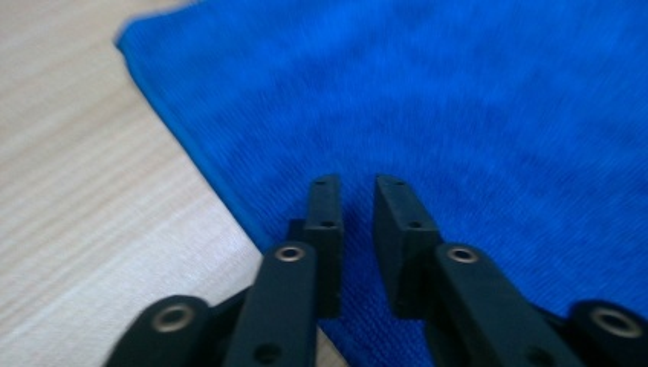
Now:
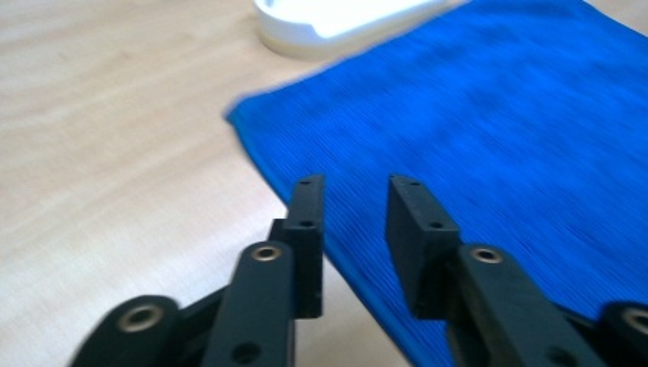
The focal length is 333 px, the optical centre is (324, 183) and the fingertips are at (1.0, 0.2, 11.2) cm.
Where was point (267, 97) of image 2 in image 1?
[165, 20]
